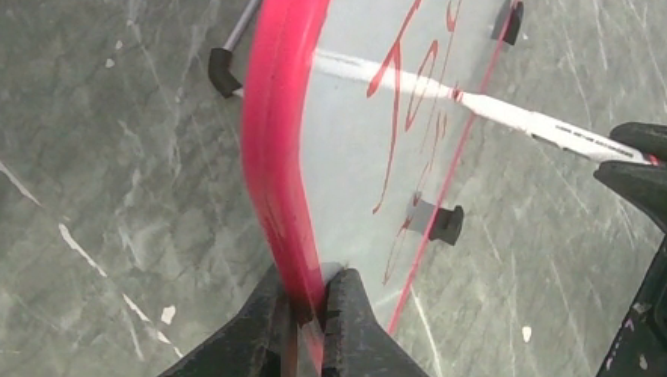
Query: If I'm looking through this camera, how far away is the spot at (572, 309), in cm? Tell me briefly.
Result: 46 centimetres from the camera.
Query: What's the depth of the spot at (80, 33) in this frame, in cm? Tell me briefly.
Result: I'd say 30 centimetres.
Query: What distance separates the spot at (459, 213) from the camera, in cm? Tell me briefly.
Result: About 39 centimetres from the camera.
Query: Tell me the distance from the camera to the spot at (334, 309). Answer in cm. Tell me briefly.
Result: About 11 centimetres from the camera.
